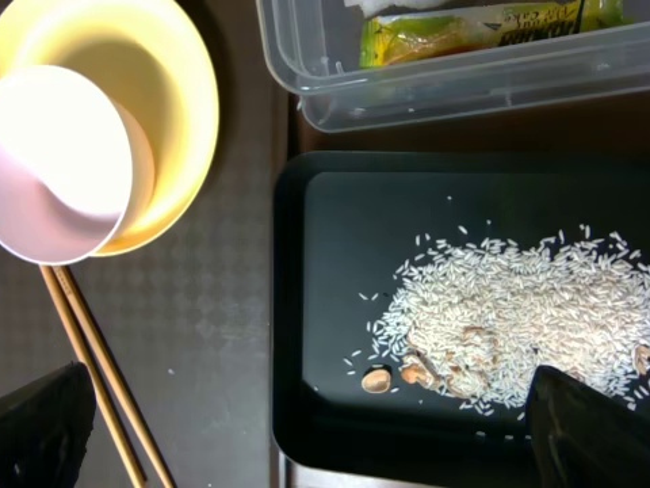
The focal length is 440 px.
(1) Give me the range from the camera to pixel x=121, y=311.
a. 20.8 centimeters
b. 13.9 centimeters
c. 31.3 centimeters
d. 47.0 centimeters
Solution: c
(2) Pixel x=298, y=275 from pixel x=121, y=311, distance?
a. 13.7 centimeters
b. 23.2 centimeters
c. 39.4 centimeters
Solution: a
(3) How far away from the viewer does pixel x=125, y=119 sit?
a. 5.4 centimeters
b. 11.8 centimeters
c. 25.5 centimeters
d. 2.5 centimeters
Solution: c
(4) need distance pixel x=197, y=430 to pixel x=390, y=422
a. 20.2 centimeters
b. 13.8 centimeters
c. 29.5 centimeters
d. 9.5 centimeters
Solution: b
